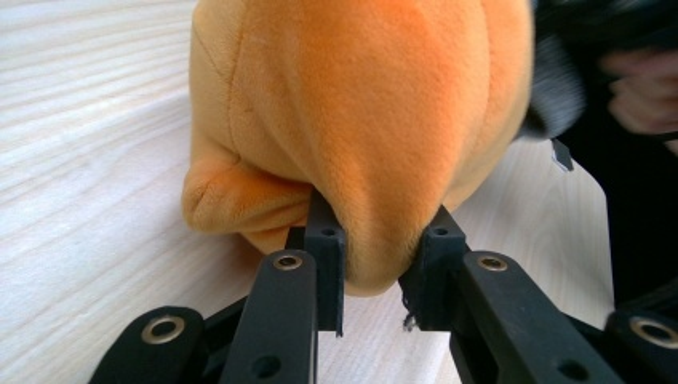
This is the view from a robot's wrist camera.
Q: If you measured straight from the orange plush located at (360, 104) to the spot at pixel (125, 189) with a ruler, what would you get? Roughly is fine.
A: The distance is about 0.11m.
Q: How far away does the orange plush located at (360, 104) sit from the point where this was shot? Roughly is fine.
A: Roughly 0.07m from the viewpoint.
Q: Tell me how far into the scene the spot at pixel (341, 162) sits, measured from the camera. Roughly is fine.
A: Approximately 0.08m.
